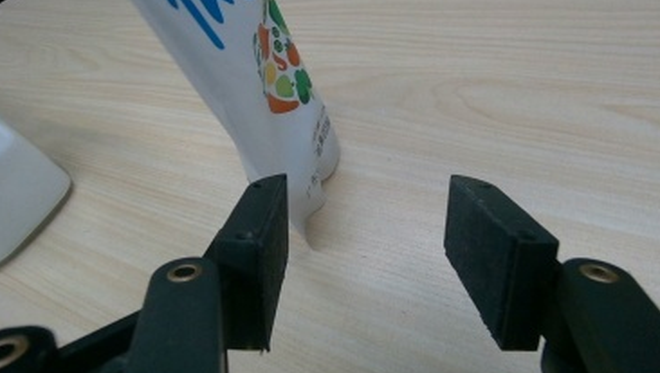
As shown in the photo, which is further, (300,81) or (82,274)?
(82,274)

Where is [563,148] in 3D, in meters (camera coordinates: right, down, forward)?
(0.106, -0.017, 0.175)

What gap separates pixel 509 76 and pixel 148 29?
305 mm

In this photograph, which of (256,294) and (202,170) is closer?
(256,294)

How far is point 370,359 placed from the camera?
0.141m

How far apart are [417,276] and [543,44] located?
0.160 meters

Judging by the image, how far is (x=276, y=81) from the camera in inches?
5.71

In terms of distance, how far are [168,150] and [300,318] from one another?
0.458ft

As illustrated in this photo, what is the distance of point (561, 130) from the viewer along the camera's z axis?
18.2 cm

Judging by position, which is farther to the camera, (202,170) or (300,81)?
(202,170)

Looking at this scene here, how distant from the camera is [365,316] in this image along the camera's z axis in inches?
5.92

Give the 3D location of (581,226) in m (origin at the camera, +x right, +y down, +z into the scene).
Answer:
(0.099, 0.016, 0.152)

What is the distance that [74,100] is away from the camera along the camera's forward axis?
30.1cm

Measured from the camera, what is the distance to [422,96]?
216 mm

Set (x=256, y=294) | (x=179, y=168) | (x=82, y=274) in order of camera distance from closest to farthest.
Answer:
(x=256, y=294) < (x=82, y=274) < (x=179, y=168)

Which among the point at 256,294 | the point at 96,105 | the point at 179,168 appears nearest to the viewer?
the point at 256,294

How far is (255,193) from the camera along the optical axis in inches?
3.64

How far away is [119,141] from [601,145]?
27.1 cm

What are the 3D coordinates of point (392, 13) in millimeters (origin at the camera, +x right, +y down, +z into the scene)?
(44, -123, 275)

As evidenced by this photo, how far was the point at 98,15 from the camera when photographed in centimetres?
39.7

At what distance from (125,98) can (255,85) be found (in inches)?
8.66

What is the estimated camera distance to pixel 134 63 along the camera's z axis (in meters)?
0.315

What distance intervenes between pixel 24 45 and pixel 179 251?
352 millimetres
